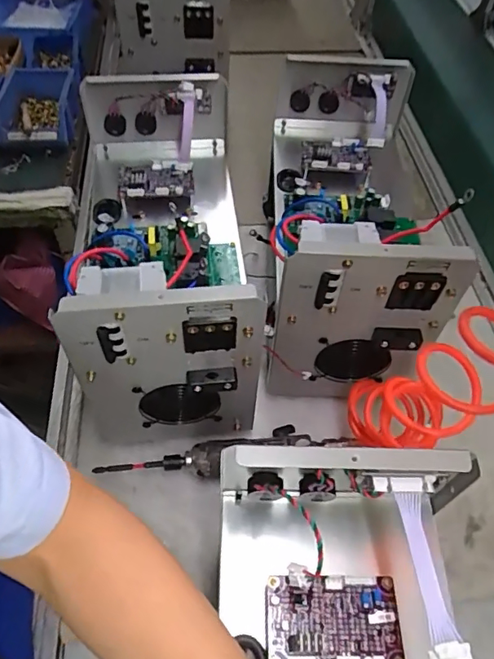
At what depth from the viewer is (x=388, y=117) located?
70.5 cm

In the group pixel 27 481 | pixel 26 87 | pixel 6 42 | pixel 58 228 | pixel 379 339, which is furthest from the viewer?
pixel 6 42

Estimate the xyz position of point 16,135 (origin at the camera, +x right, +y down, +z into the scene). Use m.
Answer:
(-0.404, -0.340, 0.877)

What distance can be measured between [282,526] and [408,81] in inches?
22.72

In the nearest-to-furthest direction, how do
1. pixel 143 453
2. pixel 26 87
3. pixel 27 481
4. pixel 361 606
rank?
pixel 27 481
pixel 361 606
pixel 143 453
pixel 26 87

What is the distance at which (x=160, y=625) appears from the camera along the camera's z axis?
0.283 metres

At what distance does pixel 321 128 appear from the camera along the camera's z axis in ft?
2.369

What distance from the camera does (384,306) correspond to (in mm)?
505

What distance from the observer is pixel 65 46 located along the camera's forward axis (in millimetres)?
1051

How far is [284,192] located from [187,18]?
0.402 m

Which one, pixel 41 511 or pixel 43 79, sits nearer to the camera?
pixel 41 511

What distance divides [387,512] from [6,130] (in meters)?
0.902

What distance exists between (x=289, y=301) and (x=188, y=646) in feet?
1.034

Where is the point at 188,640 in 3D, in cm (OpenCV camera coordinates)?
(-3.3, 17.5, 28.2)

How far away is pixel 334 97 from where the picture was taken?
682mm

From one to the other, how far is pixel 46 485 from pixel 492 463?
0.556 metres

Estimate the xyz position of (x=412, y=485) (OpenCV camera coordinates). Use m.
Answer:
(0.115, 0.109, 0.348)

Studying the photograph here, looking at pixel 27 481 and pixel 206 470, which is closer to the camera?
pixel 27 481

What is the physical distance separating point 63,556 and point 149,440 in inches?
13.02

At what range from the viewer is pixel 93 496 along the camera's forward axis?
1.025 ft

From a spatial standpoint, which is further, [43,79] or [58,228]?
[43,79]

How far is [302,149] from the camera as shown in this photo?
69.5 cm

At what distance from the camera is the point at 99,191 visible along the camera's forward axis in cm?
72.5
